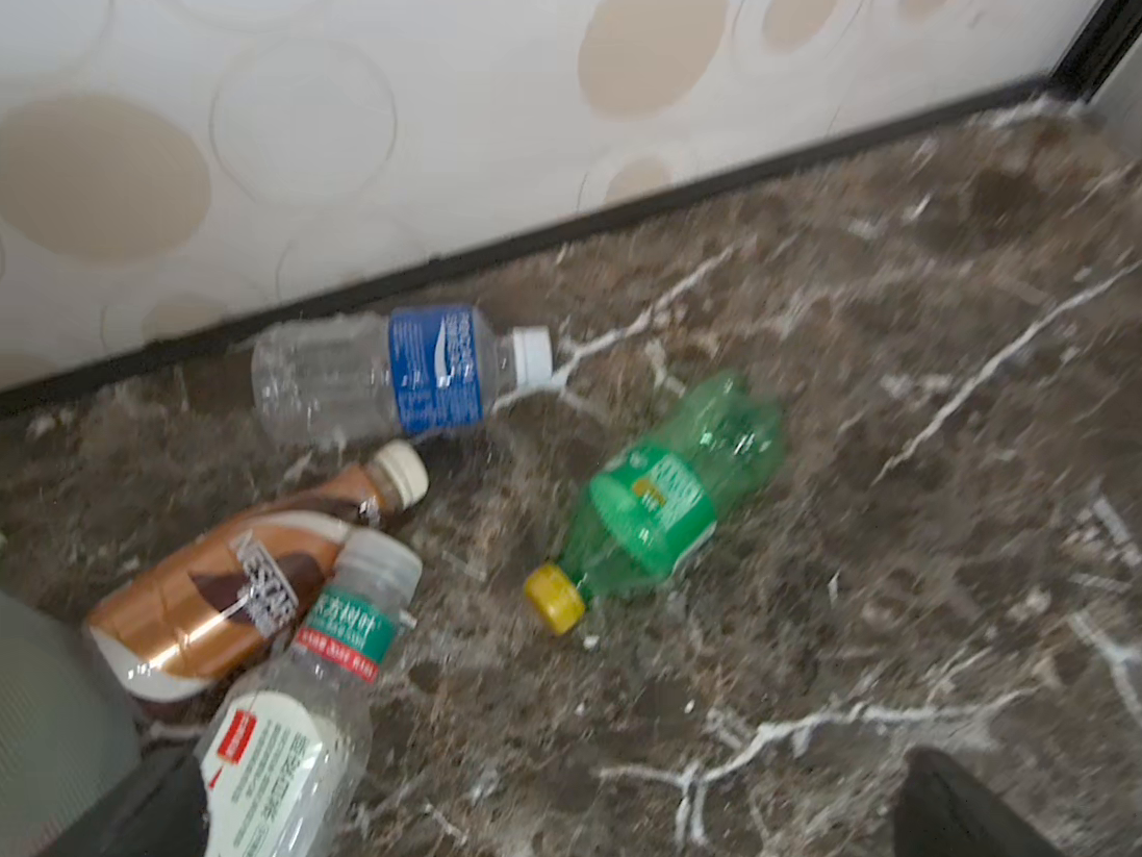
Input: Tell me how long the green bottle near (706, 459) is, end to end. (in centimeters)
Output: 15.4cm
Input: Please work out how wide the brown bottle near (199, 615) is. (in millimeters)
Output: 53mm
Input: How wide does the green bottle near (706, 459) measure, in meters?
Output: 0.057m
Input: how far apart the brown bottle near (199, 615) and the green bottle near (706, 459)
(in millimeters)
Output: 245mm
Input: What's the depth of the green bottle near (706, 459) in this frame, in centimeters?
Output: 35.2cm
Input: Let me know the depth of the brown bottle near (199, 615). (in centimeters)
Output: 30.9cm
